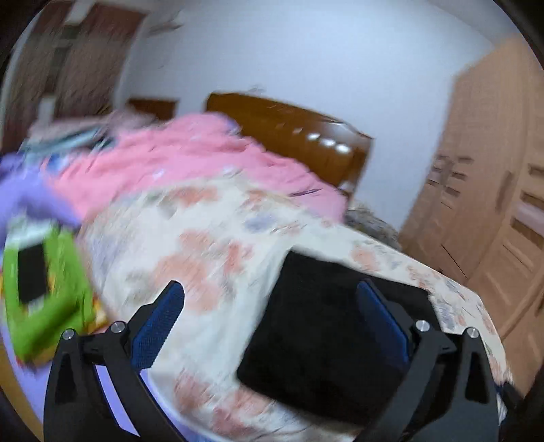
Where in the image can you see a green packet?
[44, 299]

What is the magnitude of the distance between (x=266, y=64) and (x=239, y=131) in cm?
85.7

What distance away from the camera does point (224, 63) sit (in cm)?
190.0

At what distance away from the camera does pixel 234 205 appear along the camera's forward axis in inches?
20.56

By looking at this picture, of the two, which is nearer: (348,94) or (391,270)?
(391,270)

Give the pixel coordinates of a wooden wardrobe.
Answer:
(493,204)

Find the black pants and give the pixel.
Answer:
[326,340]

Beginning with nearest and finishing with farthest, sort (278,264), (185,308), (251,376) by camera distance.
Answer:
(251,376)
(185,308)
(278,264)

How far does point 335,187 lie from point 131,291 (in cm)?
174.2

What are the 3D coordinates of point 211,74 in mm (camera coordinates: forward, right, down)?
(2004, -728, -1833)

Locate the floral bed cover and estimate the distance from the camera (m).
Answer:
(211, 258), 0.316 m

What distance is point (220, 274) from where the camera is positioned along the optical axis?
0.968 feet

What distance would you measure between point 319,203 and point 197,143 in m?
0.815

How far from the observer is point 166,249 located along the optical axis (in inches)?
11.41

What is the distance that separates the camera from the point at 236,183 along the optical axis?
2.083ft

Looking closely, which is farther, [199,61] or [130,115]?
[130,115]

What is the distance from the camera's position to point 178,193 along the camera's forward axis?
1.442 ft

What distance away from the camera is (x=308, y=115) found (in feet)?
5.692

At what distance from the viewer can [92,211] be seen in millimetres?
256

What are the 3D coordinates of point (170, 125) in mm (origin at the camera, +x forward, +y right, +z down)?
(1454, -827, -813)

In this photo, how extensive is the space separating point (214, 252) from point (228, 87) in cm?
233.9
